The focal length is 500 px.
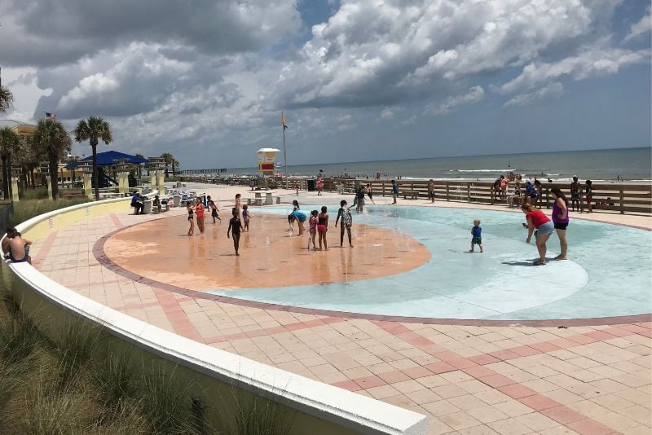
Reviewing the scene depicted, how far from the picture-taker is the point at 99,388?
4.93 metres

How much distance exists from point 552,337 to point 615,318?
1.53 m

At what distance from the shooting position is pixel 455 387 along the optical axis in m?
5.51

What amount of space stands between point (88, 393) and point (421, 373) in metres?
3.59

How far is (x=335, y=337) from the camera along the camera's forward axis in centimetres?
728

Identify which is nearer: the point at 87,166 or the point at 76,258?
the point at 76,258

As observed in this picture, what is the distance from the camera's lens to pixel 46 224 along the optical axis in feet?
64.3

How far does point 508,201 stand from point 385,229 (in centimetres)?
905

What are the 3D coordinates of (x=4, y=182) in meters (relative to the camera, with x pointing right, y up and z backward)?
(-21.93, 2.42, -34.28)

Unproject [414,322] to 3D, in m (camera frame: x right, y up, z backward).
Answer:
(1.39, -1.64, -7.88)

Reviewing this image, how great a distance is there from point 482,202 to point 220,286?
20.2m

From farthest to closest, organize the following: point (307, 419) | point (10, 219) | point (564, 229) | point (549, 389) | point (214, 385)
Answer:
1. point (10, 219)
2. point (564, 229)
3. point (549, 389)
4. point (214, 385)
5. point (307, 419)

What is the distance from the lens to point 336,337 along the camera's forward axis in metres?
7.28

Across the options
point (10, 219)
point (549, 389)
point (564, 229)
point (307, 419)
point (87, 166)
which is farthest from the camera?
point (87, 166)

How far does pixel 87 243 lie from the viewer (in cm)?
1694

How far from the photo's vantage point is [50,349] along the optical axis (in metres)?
6.05

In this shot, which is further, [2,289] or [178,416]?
[2,289]

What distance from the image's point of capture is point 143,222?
23.2m

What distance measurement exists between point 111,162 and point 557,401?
3897cm

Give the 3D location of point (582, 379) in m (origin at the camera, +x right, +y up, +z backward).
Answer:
(2.86, -1.80, -5.61)

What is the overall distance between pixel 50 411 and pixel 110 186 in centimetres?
4875

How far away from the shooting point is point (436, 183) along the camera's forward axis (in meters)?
30.8

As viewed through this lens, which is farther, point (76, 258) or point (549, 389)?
point (76, 258)
